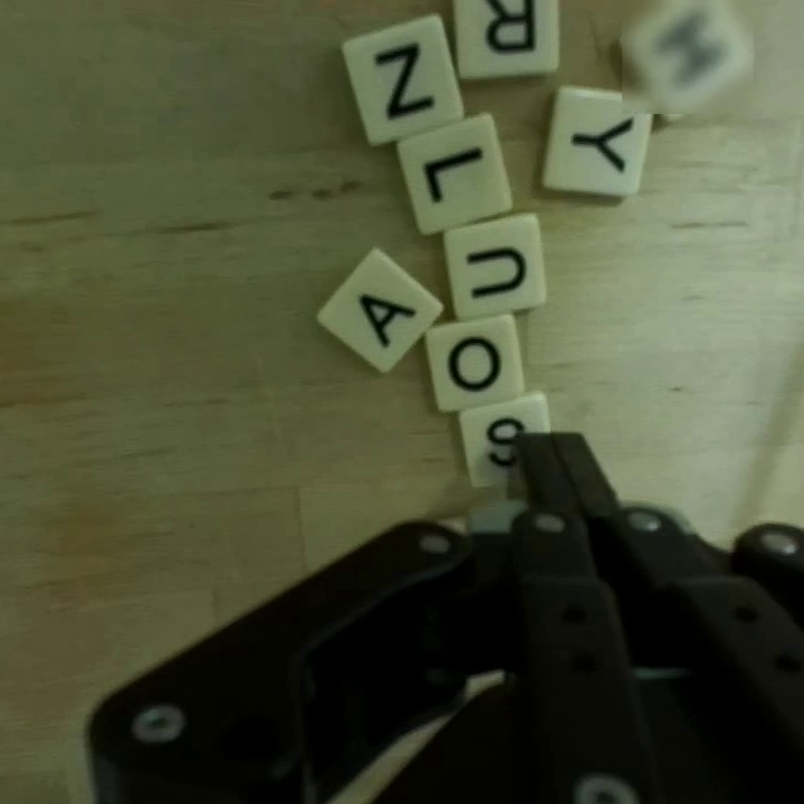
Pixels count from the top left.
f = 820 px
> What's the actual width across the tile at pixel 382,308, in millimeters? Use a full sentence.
The width of the tile at pixel 382,308 is 18 millimetres.
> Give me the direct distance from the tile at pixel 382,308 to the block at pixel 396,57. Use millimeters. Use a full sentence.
A straight line from the tile at pixel 382,308 to the block at pixel 396,57 would be 46 millimetres long.
